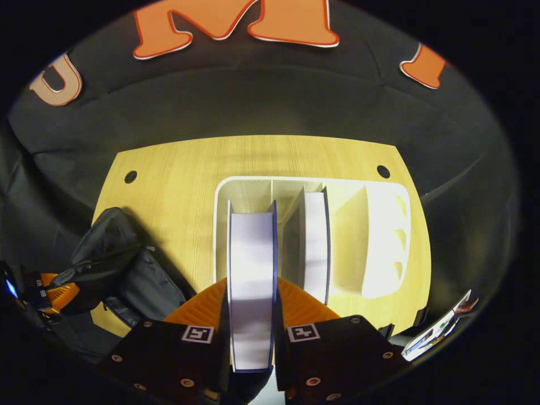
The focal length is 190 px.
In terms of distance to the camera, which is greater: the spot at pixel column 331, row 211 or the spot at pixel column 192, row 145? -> As for the spot at pixel column 331, row 211 and the spot at pixel column 192, row 145, the farther away is the spot at pixel column 192, row 145.
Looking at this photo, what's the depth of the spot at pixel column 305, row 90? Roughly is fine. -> The camera depth at the spot at pixel column 305, row 90 is 34 centimetres.
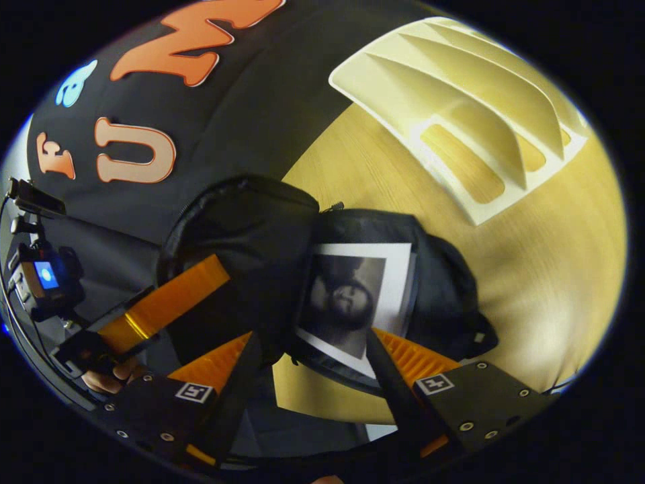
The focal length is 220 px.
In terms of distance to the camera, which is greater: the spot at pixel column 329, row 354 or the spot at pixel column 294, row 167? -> As for the spot at pixel column 329, row 354 and the spot at pixel column 294, row 167, the farther away is the spot at pixel column 294, row 167.
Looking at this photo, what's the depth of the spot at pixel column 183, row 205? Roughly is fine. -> The camera depth at the spot at pixel column 183, row 205 is 69 centimetres.
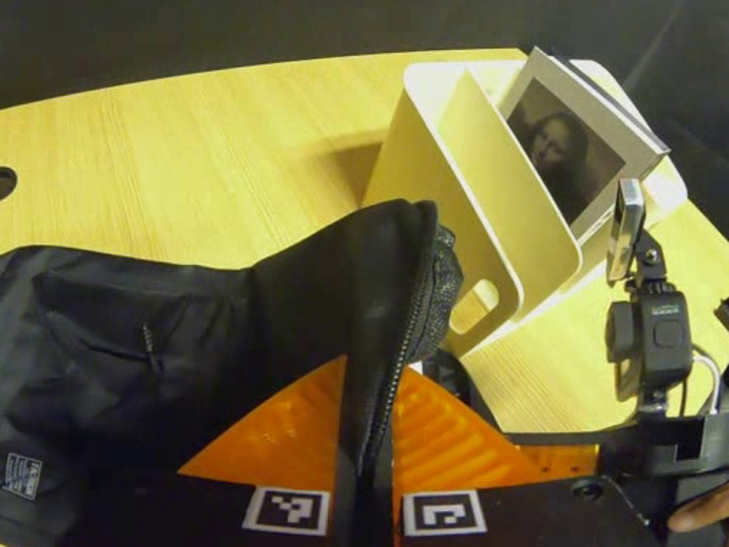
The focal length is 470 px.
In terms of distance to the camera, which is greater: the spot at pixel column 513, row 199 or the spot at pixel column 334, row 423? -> As for the spot at pixel column 513, row 199 and the spot at pixel column 334, row 423, the farther away is the spot at pixel column 513, row 199.
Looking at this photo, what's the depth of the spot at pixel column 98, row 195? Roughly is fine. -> The camera depth at the spot at pixel column 98, row 195 is 44 centimetres.
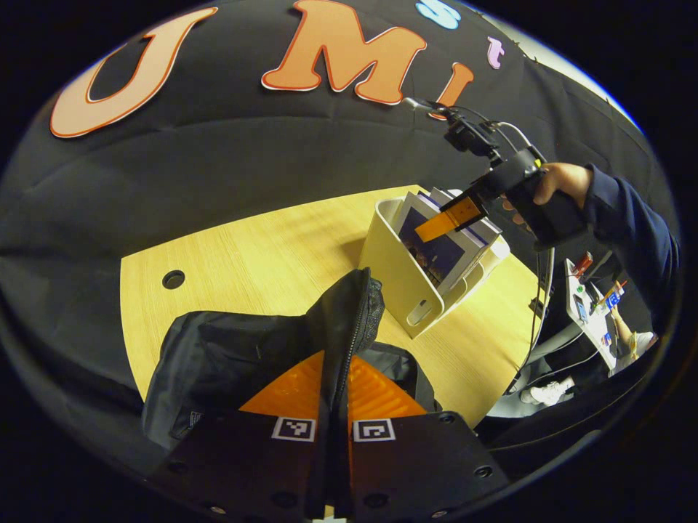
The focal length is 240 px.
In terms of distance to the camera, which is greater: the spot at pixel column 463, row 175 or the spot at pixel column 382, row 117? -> As for the spot at pixel column 463, row 175 and the spot at pixel column 382, row 117, the farther away is the spot at pixel column 463, row 175.
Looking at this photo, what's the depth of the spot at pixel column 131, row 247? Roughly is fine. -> The camera depth at the spot at pixel column 131, row 247 is 41 centimetres.
